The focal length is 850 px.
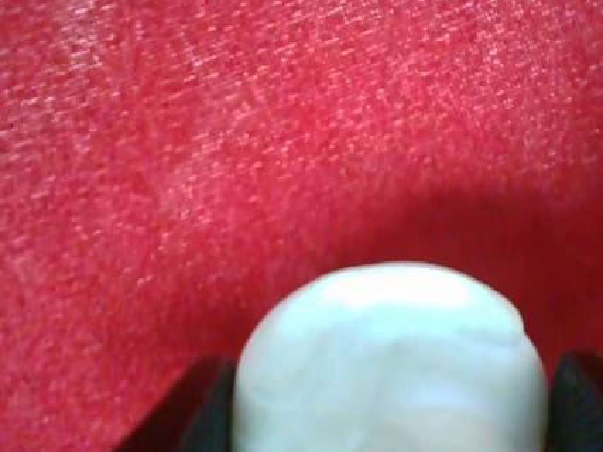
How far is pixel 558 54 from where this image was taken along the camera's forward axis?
0.478 feet

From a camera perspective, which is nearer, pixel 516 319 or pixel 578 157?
pixel 516 319

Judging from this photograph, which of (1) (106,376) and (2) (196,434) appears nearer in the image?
(2) (196,434)

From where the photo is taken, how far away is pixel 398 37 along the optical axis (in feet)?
0.474

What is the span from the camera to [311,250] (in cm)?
15.5

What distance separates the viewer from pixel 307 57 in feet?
0.479

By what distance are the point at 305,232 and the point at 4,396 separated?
65mm

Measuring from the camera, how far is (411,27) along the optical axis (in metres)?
0.144

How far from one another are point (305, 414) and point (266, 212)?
0.049 metres

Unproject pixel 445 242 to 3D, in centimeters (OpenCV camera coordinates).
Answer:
(2.6, 0.3, 15.4)

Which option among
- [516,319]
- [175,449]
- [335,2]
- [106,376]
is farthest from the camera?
[106,376]

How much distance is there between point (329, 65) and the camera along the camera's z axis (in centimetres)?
14.6

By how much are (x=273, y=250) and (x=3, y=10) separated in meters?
0.060

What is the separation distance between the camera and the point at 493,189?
0.497ft

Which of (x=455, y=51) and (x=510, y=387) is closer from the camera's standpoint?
(x=510, y=387)

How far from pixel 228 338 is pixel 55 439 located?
4.0 centimetres

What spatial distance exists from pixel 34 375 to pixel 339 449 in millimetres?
77

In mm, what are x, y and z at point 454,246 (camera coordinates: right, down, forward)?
(28, 4, 154)

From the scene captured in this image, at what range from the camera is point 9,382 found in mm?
167

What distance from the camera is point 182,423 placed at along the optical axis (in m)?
0.103

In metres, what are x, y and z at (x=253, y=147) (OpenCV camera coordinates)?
(-0.008, -0.014, 0.150)

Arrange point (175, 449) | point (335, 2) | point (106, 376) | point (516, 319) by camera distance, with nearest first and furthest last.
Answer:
point (175, 449) < point (516, 319) < point (335, 2) < point (106, 376)

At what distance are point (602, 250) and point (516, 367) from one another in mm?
50
